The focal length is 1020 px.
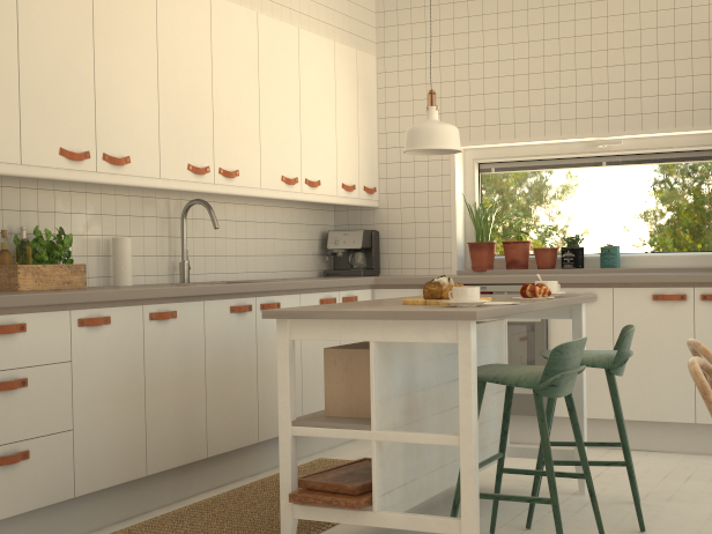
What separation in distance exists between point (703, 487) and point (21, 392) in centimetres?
285

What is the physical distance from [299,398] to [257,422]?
0.39 meters

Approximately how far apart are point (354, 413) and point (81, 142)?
1640 millimetres

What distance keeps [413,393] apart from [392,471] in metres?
0.30

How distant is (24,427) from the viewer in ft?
12.0

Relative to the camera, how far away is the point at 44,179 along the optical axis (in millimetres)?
4527

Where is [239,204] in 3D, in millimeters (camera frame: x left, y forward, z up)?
(645, 5798, 351)

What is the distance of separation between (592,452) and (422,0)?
9.77 feet

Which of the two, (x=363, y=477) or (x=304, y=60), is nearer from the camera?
(x=363, y=477)

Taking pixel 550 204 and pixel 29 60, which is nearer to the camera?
pixel 29 60

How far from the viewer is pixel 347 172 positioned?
244 inches

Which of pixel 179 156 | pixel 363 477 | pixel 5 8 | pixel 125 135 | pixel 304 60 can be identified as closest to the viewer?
pixel 363 477

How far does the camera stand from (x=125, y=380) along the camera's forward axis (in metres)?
4.12

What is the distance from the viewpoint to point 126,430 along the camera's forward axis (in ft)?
13.5

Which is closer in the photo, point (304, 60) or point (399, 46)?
point (304, 60)

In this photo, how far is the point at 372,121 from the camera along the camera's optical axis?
6497 millimetres

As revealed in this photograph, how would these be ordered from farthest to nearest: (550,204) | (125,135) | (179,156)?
(550,204)
(179,156)
(125,135)

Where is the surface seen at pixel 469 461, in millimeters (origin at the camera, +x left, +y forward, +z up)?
(-361, 3227, -618)

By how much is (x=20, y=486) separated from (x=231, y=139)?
6.99 feet

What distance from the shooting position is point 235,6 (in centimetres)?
520

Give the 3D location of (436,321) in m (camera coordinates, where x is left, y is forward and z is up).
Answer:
(-0.26, 3.29, -0.18)

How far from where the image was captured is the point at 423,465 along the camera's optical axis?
12.2 ft

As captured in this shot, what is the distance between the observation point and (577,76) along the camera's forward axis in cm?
594
